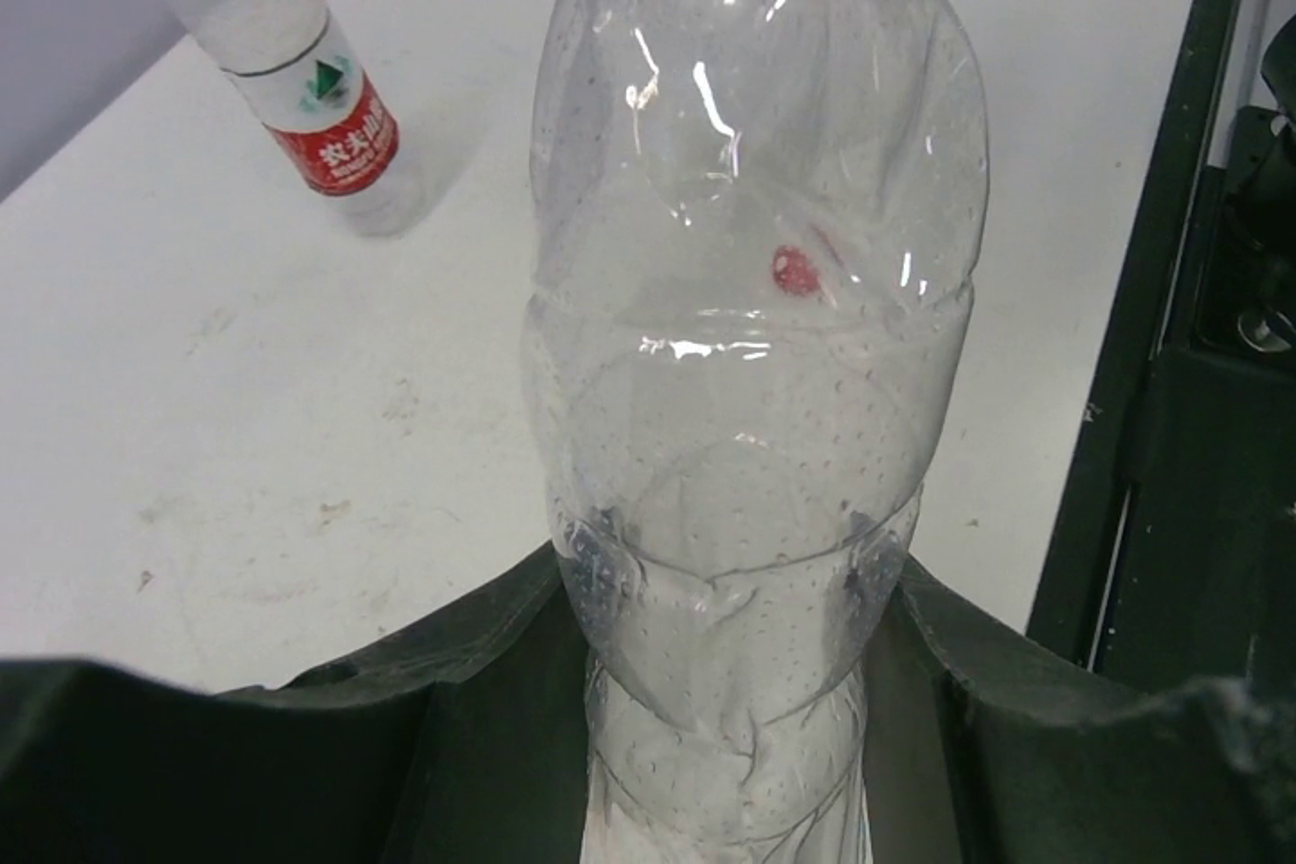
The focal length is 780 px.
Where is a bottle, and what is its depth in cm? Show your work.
Location: (272, 40)
Edges: (269, 129), (358, 59)
Size in the image = sqrt((358 - 269)^2 + (129 - 59)^2) = 113 px
Physical size ≈ 5.9 cm
Depth = focal length * physical size / size in the image = 780 * 5.9 / 113 = 40.7 cm
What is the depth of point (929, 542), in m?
0.390
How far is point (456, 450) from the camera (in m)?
0.422
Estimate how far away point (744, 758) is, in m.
0.110
